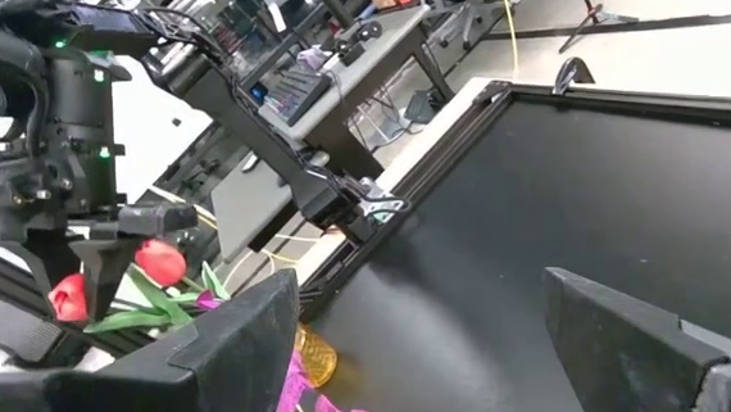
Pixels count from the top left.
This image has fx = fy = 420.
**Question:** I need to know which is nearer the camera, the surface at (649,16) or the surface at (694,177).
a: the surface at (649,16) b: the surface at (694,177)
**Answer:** b

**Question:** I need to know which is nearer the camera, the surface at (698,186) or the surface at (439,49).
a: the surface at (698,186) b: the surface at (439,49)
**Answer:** a

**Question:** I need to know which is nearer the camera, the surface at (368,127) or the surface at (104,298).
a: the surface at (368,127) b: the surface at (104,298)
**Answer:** b

